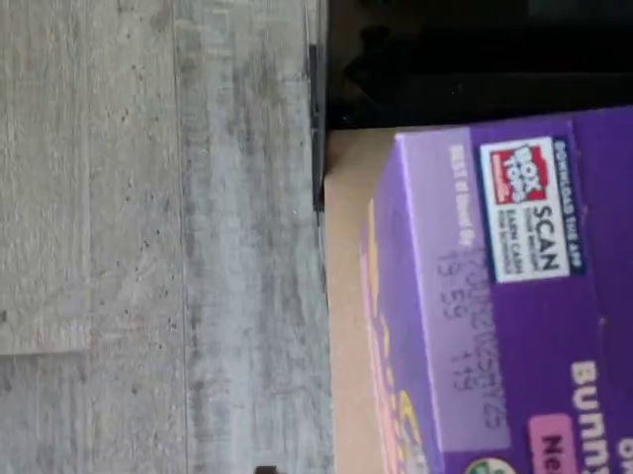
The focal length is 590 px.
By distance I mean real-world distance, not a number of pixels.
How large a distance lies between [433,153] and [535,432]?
2.02 inches

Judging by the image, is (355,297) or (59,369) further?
(59,369)

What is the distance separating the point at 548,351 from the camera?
10.3cm

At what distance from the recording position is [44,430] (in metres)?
0.365

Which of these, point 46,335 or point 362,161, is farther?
point 46,335

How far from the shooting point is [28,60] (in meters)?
0.387

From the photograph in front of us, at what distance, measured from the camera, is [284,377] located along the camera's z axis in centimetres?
37.4

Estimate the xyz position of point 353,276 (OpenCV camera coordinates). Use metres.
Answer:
(0.015, 0.015, 0.308)

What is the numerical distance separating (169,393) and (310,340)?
3.63 inches

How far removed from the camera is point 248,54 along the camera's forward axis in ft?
1.291

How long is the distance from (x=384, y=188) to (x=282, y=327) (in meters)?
0.248

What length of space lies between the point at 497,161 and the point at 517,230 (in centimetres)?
1.3

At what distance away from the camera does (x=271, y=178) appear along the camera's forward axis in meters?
0.386

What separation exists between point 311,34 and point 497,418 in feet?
1.125

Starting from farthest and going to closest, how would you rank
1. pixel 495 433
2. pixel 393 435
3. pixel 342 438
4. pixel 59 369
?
pixel 59 369, pixel 342 438, pixel 393 435, pixel 495 433

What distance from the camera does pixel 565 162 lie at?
10.6cm

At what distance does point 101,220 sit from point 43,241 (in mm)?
38

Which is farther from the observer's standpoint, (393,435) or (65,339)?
(65,339)

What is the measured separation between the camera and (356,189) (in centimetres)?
31.3

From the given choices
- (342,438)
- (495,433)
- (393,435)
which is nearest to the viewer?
(495,433)

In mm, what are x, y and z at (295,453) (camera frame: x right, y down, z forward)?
(-18, 127, 369)

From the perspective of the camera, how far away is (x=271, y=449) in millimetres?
369

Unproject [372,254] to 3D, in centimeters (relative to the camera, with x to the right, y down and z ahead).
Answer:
(1.5, 0.2, 18.7)
